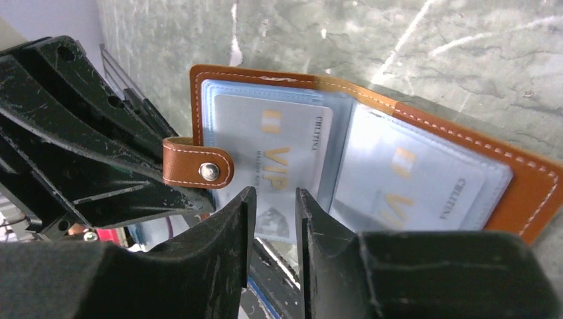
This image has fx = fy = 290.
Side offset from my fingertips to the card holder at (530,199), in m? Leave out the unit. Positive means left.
-0.082
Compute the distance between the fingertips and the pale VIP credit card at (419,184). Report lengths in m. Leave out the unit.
0.069
